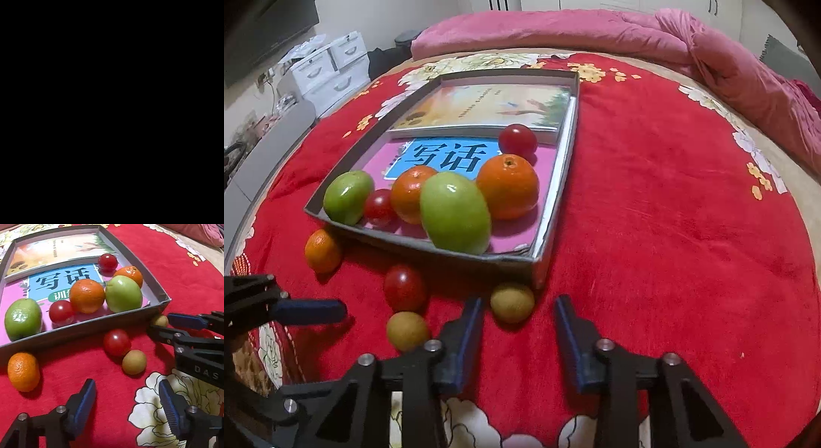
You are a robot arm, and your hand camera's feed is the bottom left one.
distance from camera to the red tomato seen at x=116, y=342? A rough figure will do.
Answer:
14 cm.
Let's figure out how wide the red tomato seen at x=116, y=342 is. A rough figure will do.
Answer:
3 cm.
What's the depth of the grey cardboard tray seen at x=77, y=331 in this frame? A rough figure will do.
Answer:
13 cm.
